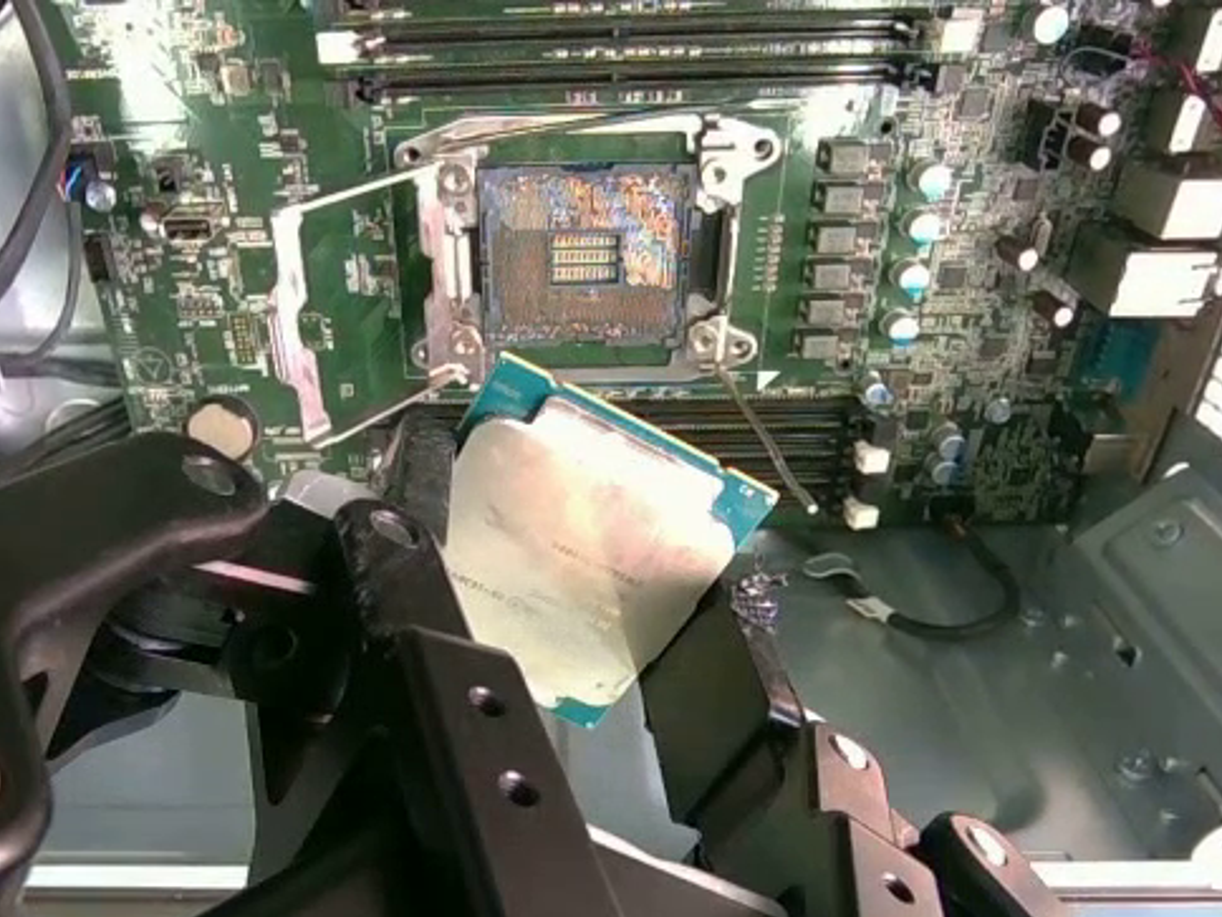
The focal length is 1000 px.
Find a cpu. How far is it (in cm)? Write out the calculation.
Pixel: (594, 536)
Endpoints: (452, 482), (687, 615)
Apparent span = √((687 − 452)² + (615 − 482)²) = 270 px
Actual span ≈ 4.0 cm
Depth = focal length × actual span / apparent span = 1000 × 4.0 / 270 = 14.8 cm
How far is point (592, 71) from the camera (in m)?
0.253
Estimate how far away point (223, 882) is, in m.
0.217
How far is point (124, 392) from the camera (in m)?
0.310
